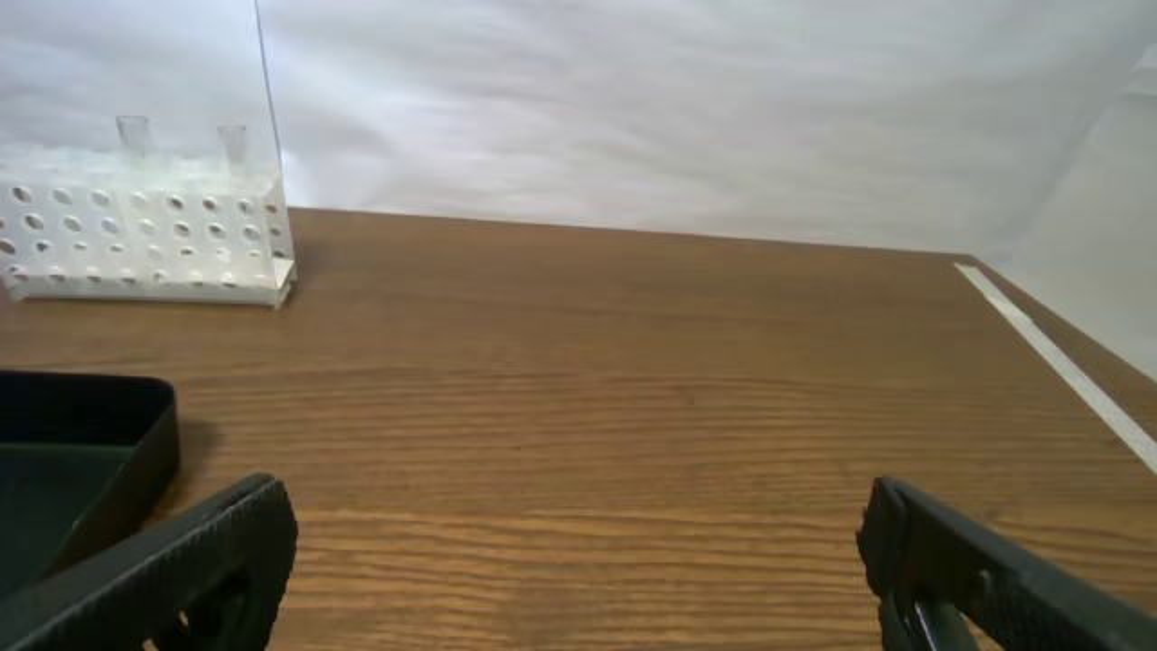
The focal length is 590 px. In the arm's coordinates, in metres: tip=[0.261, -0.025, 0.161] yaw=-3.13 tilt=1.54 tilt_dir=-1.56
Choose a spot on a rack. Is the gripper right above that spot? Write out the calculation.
Rack: at (147, 235)
Spot straight below the gripper: below the picture
Error right in the picture ~ -0.291 m
Error up in the picture ~ 0.307 m
Picture right, in the arm's axes = (cos(yaw), sin(yaw)) = (cos(-3.13), sin(-3.13)) = (-1.000, -0.012)
Picture up, in the arm's axes = (-sin(yaw), cos(yaw)) = (0.012, -1.000)
Move = error right * picture right + error up * picture up = -0.291 * (-1.000, -0.012) + 0.307 * (0.012, -1.000) = (0.295, -0.304) m
Goal = tip + move = (0.261, -0.025) + (0.295, -0.304) = (0.556, -0.329) m
Distance to move = sqrt(0.295**2 + (-0.304)**2) = 0.424 m
Lined up (within 0.02 m)? 0.424 >= 0.02, so no
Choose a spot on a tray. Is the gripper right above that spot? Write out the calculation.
Tray: at (73, 472)
Spot straight below the gripper: below the picture
Error right in the picture ~ -0.239 m
Error up in the picture ~ 0.145 m
Picture right, in the arm's axes = (cos(yaw), sin(yaw)) = (cos(-3.13), sin(-3.13)) = (-1.000, -0.012)
Picture up, in the arm's axes = (-sin(yaw), cos(yaw)) = (0.012, -1.000)
Move = error right * picture right + error up * picture up = -0.239 * (-1.000, -0.012) + 0.145 * (0.012, -1.000) = (0.241, -0.142) m
Goal = tip + move = (0.261, -0.025) + (0.241, -0.142) = (0.502, -0.167) m
Distance to move = sqrt(0.241**2 + (-0.142)**2) = 0.280 m
Lined up (within 0.02 m)? 0.280 >= 0.02, so no
